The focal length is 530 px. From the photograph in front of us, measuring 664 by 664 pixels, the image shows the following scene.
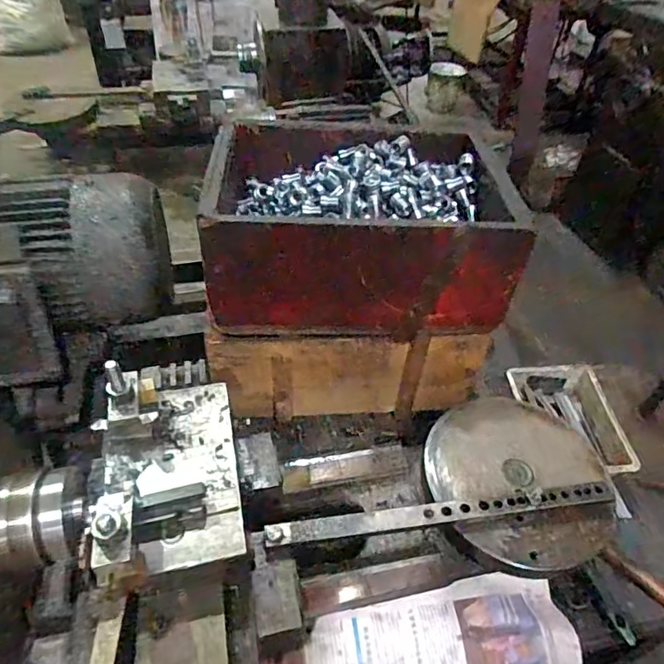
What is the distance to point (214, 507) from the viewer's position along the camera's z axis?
0.44m

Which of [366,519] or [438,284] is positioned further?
[438,284]

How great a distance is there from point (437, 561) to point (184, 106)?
0.98 metres

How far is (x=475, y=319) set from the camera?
63.2 centimetres

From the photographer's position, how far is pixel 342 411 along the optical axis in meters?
0.74

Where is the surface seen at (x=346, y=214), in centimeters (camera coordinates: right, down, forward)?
(1.7, -13.9, 62.0)

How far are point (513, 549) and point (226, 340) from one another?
1.256 ft

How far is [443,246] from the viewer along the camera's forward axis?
55.0 cm

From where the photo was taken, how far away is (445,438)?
1.844ft

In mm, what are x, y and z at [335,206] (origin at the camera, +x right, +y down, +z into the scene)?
(4, -148, 621)

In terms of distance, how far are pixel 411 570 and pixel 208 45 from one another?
2.72 meters

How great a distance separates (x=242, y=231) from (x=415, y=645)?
451 mm

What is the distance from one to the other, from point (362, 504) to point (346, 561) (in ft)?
0.21

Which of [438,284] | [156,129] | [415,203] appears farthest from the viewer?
[156,129]

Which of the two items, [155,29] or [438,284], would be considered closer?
[438,284]

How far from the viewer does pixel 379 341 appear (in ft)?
2.12

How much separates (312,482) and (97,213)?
1.285ft

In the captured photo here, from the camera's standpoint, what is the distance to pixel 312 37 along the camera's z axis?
1.16 m

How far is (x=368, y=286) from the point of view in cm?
58.0

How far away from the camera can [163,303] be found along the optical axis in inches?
27.04

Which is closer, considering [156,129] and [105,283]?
[105,283]

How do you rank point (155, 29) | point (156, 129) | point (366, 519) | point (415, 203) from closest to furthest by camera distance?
point (366, 519)
point (415, 203)
point (156, 129)
point (155, 29)

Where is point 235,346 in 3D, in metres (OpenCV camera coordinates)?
(-0.118, 0.018, 0.647)
